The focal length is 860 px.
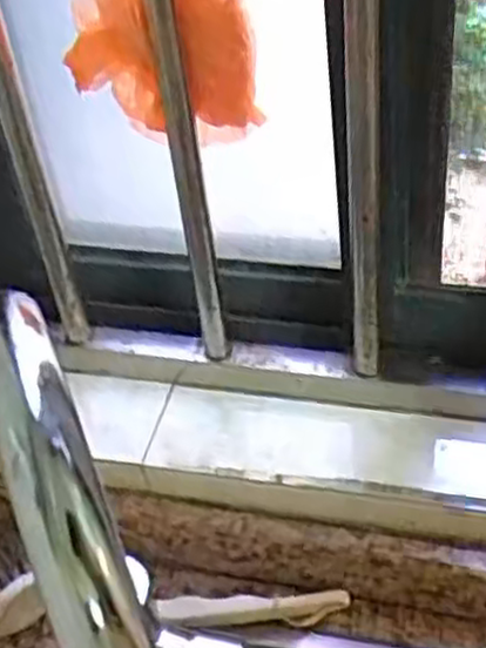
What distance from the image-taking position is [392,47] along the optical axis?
43.5cm

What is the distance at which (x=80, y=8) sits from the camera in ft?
1.508

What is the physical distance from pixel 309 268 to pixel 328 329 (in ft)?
0.153

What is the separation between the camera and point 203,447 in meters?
0.551

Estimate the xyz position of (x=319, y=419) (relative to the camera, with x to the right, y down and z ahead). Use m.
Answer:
(0.052, 0.064, 0.571)

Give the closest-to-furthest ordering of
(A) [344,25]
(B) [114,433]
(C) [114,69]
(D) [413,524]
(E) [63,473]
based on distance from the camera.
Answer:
1. (E) [63,473]
2. (A) [344,25]
3. (C) [114,69]
4. (D) [413,524]
5. (B) [114,433]

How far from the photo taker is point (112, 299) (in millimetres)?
621

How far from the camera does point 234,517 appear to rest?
0.539m

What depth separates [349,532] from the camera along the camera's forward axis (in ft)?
1.698

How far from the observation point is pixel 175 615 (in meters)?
0.527

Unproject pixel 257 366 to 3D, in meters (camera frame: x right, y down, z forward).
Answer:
(0.010, 0.028, 0.570)

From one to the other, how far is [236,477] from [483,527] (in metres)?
0.153

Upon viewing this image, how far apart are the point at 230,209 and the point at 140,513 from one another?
20.7cm

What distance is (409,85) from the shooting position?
1.497ft

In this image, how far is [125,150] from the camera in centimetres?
58.4

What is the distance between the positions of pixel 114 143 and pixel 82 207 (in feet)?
0.209

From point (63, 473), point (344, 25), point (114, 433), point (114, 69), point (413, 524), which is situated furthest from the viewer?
point (114, 433)

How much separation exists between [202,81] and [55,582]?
302 mm

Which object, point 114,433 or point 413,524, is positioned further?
point 114,433

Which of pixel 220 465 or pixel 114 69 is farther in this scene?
pixel 220 465

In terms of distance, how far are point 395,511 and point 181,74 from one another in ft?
0.920

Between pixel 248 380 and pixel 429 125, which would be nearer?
pixel 429 125

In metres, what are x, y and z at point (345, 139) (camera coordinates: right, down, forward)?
(0.055, -0.100, 0.457)
